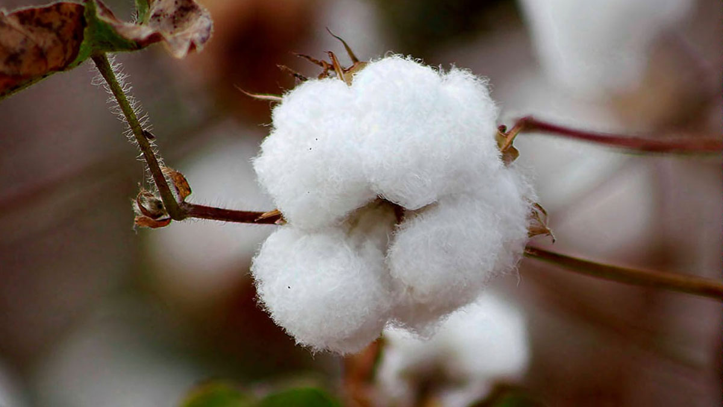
- What is the maximum extent of the hairy stem located at <140, 136>?
- 3.9 cm
